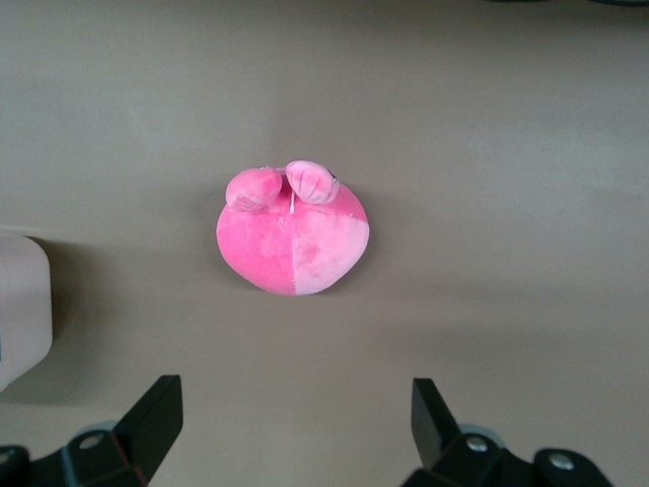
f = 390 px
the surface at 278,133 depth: 54.6 centimeters
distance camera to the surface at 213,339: 58.6 centimeters
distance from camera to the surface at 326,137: 54.7 centimeters
